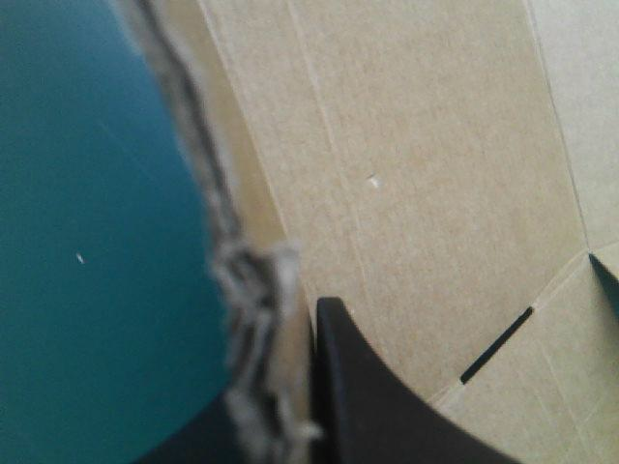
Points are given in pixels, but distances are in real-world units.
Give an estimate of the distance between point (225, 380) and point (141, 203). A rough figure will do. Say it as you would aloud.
One hundred eleven millimetres
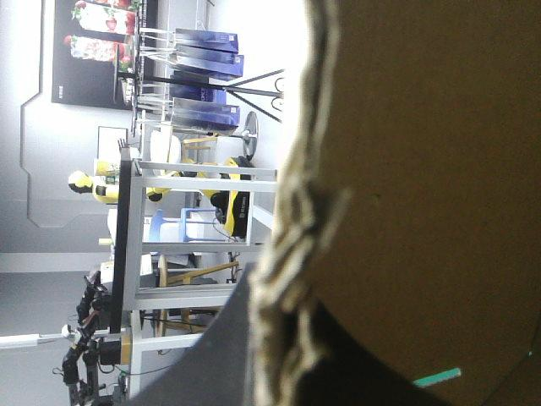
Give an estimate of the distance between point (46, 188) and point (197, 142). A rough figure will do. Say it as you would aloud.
Two thousand five millimetres
